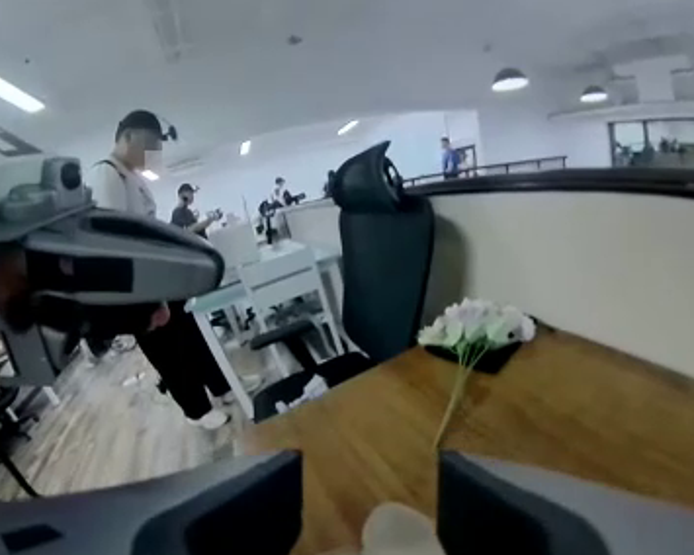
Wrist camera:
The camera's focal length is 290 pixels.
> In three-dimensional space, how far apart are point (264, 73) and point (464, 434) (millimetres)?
4736
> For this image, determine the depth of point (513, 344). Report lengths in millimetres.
476
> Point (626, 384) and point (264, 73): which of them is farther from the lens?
point (264, 73)
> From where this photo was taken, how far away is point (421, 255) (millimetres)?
639
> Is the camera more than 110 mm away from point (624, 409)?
Yes.
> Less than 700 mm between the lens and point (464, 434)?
Yes.
